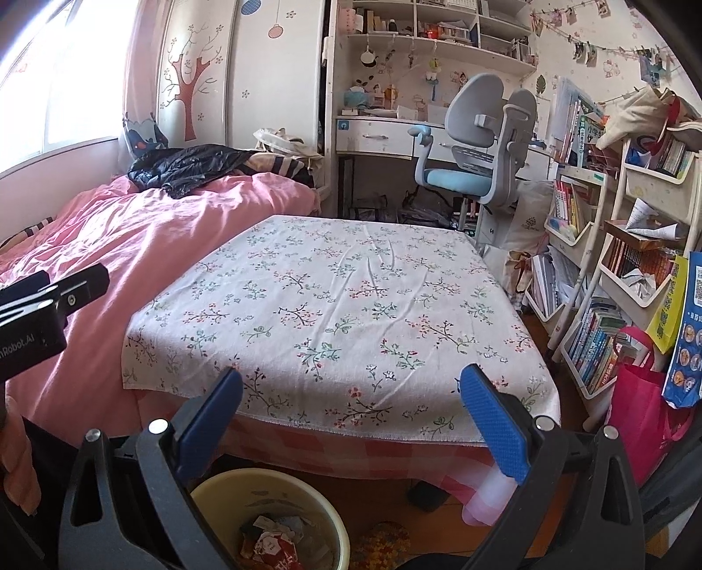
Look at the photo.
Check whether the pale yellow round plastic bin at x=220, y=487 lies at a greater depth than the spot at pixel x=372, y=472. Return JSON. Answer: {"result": false}
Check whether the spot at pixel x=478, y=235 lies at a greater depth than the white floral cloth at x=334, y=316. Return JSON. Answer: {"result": true}
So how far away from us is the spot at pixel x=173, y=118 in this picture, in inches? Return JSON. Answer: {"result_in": 47.2}
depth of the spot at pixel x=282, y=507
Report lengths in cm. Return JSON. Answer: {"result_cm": 34.8}
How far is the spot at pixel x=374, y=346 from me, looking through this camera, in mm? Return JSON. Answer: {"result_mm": 263}
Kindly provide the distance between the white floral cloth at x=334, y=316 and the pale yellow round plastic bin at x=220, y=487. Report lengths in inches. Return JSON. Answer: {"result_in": 11.3}
